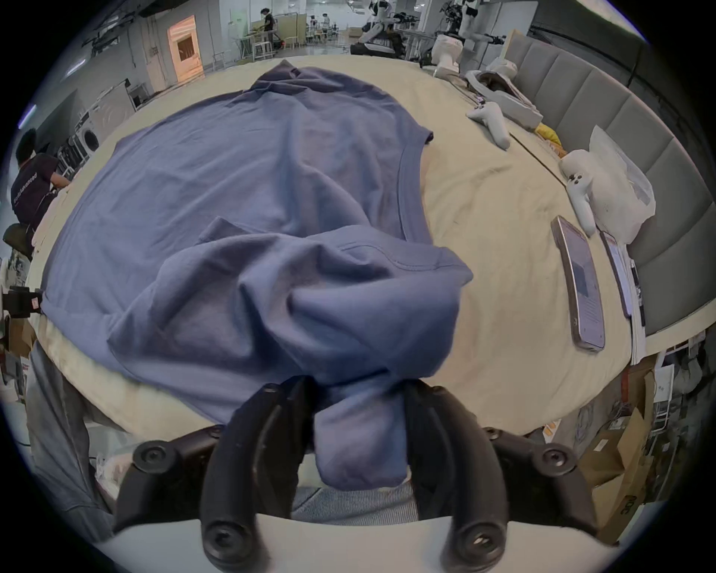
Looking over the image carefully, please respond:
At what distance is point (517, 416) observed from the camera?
105mm

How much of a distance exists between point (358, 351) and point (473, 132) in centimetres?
36.1

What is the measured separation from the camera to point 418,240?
0.474ft

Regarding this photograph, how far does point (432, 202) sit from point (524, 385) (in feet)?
0.54

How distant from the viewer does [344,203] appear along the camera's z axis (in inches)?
5.64

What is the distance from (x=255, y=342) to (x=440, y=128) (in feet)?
1.09

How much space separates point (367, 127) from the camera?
0.648 feet

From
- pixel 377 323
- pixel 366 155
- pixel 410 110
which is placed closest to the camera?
pixel 377 323

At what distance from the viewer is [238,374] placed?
0.339 ft

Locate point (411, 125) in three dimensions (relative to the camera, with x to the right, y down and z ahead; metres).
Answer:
(0.065, -0.197, 0.205)

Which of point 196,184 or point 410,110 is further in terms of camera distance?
point 410,110

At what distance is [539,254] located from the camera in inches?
6.25

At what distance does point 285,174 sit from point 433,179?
0.13m

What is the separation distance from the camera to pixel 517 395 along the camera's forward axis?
0.361 ft

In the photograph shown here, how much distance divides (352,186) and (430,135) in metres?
0.14

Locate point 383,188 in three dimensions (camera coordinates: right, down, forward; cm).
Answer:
(2.1, -8.0, 16.0)

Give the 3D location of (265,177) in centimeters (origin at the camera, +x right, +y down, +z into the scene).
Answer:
(-8.1, -9.6, 15.8)

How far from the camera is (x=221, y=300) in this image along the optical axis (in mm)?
111

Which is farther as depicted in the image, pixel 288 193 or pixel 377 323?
pixel 288 193

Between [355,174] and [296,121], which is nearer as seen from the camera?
[355,174]

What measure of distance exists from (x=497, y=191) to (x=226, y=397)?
29.6cm

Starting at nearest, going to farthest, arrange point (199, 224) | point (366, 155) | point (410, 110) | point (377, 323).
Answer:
point (377, 323) < point (199, 224) < point (366, 155) < point (410, 110)

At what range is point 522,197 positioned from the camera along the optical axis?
19.0 cm
